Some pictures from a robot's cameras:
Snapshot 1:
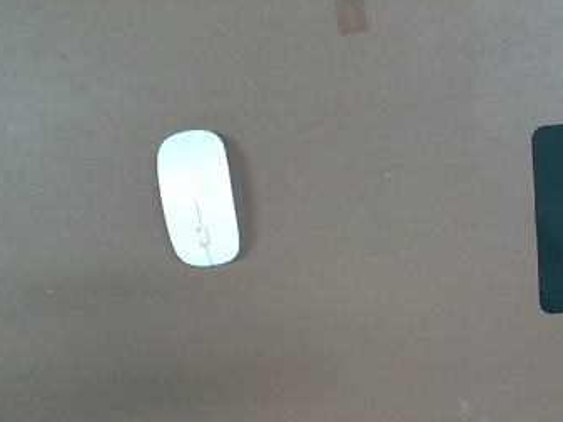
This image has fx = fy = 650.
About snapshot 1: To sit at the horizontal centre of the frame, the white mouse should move right.
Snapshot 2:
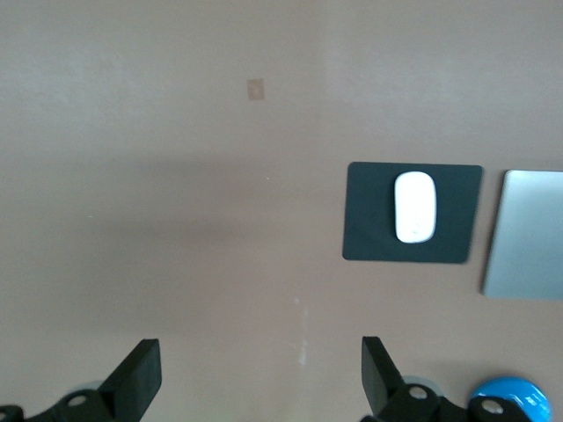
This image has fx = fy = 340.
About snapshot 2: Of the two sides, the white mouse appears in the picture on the right.
